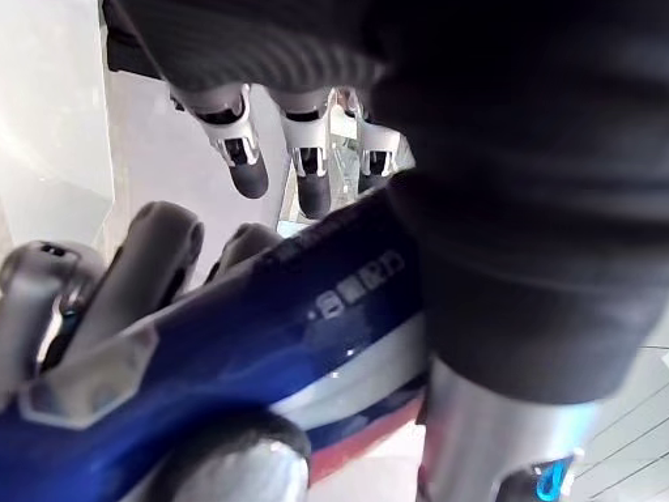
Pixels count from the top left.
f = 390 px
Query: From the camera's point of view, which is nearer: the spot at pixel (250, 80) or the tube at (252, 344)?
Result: The tube at (252, 344)
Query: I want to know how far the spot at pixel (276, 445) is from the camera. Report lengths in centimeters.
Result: Approx. 6.6 cm
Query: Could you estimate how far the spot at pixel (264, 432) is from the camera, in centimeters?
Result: Approx. 6.7 cm
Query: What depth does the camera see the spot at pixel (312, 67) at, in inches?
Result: Approx. 3.2 in
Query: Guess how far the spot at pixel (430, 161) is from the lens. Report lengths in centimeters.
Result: Approx. 6.1 cm
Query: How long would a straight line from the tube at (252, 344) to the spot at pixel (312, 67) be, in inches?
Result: Approx. 2.2 in
